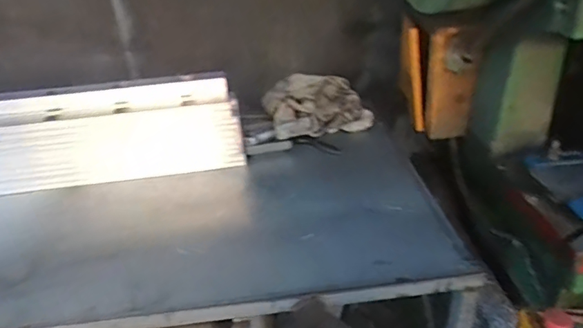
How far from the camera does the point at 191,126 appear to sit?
3.212ft

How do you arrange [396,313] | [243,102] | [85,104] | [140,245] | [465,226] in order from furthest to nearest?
[243,102] → [396,313] → [465,226] → [85,104] → [140,245]

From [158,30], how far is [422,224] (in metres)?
1.31

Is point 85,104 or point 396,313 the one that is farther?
point 396,313

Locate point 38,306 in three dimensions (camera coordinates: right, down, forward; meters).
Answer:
(-0.382, 0.215, 0.723)

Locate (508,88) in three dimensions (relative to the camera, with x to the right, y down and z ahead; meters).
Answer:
(0.457, -0.160, 1.010)

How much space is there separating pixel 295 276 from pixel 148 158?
0.43 meters

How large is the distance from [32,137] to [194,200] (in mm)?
353

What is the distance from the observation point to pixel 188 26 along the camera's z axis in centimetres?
177.1

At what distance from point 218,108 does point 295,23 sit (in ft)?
3.00

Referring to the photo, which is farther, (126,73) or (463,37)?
(126,73)

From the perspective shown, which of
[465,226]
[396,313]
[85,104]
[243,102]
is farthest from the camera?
[243,102]

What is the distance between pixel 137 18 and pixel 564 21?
1379 mm

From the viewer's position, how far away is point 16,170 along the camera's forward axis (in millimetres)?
978

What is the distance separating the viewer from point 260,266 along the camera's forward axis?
2.587 ft

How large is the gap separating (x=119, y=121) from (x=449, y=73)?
735mm

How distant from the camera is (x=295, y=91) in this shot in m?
1.11

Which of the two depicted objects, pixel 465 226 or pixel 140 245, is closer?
pixel 140 245

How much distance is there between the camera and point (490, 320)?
39.56 inches

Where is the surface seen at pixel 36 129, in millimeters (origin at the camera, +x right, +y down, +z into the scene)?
(-508, -70, 955)

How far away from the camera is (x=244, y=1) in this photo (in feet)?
5.76

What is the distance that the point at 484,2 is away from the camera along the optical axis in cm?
87.4

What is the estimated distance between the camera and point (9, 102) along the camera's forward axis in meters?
0.95
